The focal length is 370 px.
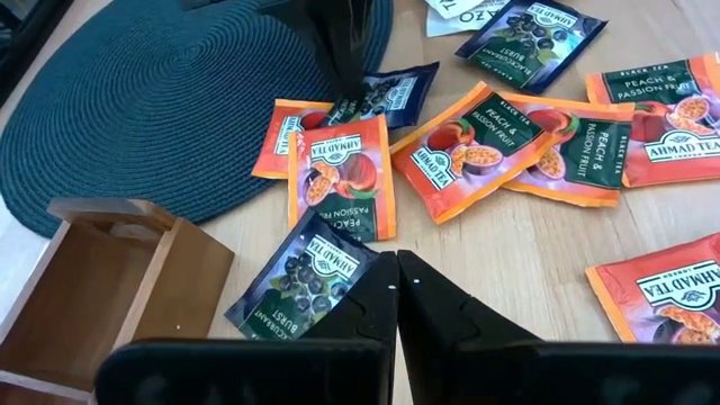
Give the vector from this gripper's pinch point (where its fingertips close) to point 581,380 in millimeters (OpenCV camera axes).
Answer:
(11, -2, -74)

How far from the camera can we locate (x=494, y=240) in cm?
18.7

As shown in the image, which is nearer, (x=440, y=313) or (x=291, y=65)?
(x=440, y=313)

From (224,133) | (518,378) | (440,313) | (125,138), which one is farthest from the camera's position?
(125,138)

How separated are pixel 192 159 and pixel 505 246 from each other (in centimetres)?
22.2

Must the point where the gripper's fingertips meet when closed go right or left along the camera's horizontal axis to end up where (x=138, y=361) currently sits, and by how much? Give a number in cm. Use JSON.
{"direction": "left", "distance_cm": 3.1}

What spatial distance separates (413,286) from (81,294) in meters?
0.210

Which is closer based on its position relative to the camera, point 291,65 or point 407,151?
point 407,151

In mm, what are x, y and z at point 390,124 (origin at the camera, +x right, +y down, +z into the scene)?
(17, -51, 225)

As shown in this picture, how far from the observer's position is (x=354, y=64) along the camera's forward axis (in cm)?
24.4

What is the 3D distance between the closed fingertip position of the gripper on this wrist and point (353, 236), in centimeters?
9.6

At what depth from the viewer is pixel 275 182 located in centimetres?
24.1

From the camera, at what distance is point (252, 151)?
0.845 ft

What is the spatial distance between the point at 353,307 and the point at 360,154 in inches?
6.40

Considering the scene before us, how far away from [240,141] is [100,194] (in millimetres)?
117

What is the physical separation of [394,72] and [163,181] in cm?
18.4

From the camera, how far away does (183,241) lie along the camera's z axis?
182 millimetres

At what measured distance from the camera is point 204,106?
11.60 inches

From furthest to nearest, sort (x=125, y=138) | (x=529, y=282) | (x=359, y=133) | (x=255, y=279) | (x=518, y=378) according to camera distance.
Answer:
(x=125, y=138)
(x=359, y=133)
(x=255, y=279)
(x=529, y=282)
(x=518, y=378)

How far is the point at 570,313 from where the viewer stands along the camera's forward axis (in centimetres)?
16.2

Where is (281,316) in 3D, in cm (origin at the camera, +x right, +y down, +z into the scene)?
(-4.3, 5.8, 19.1)

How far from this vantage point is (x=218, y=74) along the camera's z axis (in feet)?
1.018

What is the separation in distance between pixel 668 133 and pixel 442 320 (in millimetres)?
195

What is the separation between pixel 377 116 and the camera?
230 mm

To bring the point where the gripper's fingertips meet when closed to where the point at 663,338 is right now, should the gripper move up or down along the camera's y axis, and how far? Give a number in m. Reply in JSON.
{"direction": "down", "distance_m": 0.034}

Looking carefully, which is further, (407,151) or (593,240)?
(407,151)

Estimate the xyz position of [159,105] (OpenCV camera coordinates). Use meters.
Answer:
(-0.176, -0.087, 0.311)
